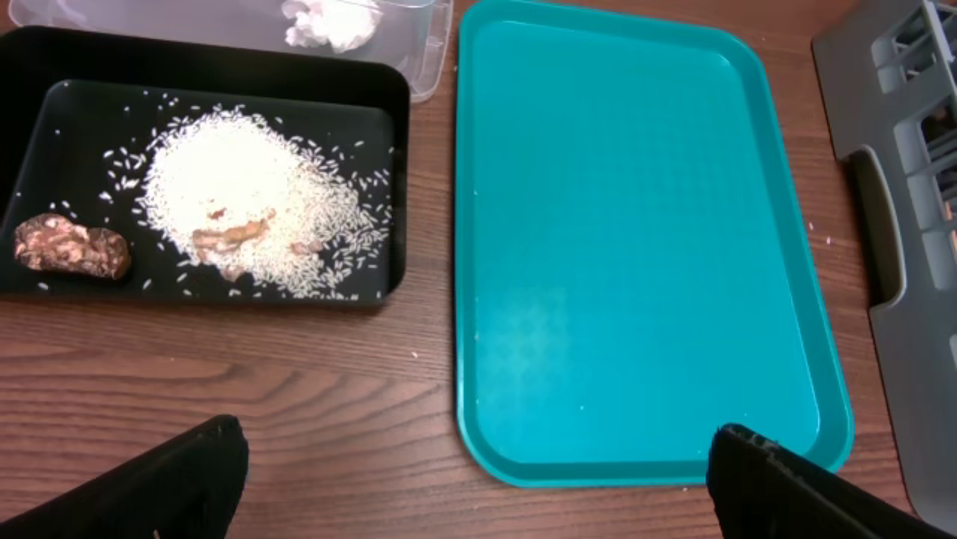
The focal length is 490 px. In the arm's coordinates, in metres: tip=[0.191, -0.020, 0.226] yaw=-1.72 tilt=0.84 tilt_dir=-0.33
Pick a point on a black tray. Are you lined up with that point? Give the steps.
Black tray: pixel (81, 75)
Where the gripper would land if it went straight down: (403, 452)
Offset right in the image ≈ -0.251 m
Offset up in the image ≈ 0.255 m
Image right, in the arm's axes = (cos(yaw), sin(yaw)) = (cos(-1.72), sin(-1.72)) = (-0.149, -0.989)
Image up, in the arm's axes = (-sin(yaw), cos(yaw)) = (0.989, -0.149)
Move = offset right × image right + offset up × image up = -0.251 × (-0.149, -0.989) + 0.255 × (0.989, -0.149) = (0.290, 0.210) m
Goal = tip + move = (0.191, -0.020) + (0.290, 0.210) = (0.481, 0.190) m
Length of the move = √(0.290² + 0.210²) = 0.358 m
Lined up (within 0.02 m)? 0.358 ≥ 0.02, so no
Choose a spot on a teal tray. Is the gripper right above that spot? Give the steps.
Teal tray: pixel (643, 331)
Where the gripper would land if it went straight down: (403, 452)
Offset right in the image ≈ 0.177 m
Offset up in the image ≈ 0.089 m
Image right, in the arm's axes = (cos(yaw), sin(yaw)) = (cos(-1.72), sin(-1.72)) = (-0.149, -0.989)
Image up, in the arm's axes = (-sin(yaw), cos(yaw)) = (0.989, -0.149)
Move = offset right × image right + offset up × image up = 0.177 × (-0.149, -0.989) + 0.089 × (0.989, -0.149) = (0.062, -0.188) m
Goal = tip + move = (0.191, -0.020) + (0.062, -0.188) = (0.253, -0.208) m
Length of the move = √(0.062² + (-0.188)²) = 0.198 m
Lined up (within 0.02 m)? 0.198 ≥ 0.02, so no
